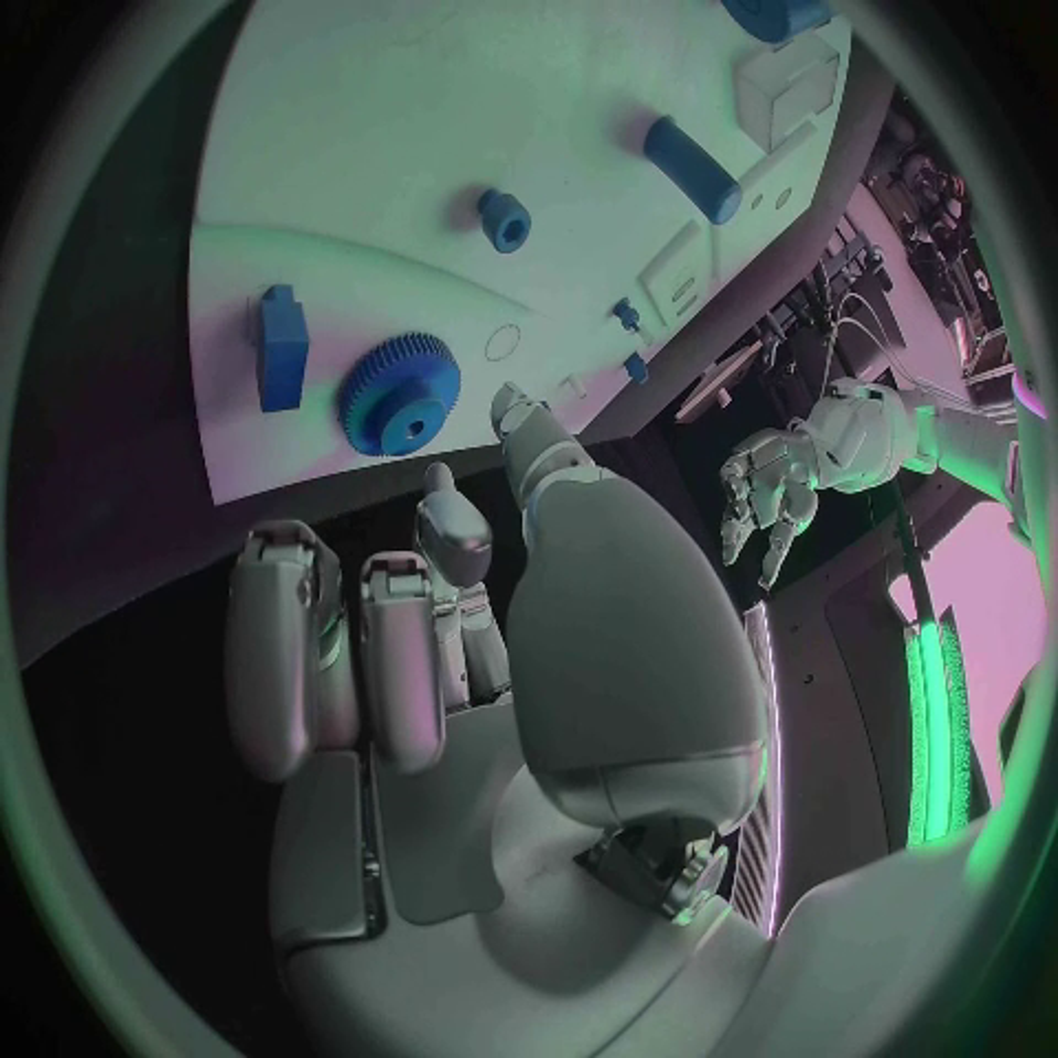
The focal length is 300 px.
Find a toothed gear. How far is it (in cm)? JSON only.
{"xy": [397, 395], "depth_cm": 11.7}
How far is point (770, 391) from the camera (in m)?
1.794
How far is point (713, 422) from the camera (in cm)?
211.7
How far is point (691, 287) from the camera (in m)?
0.197
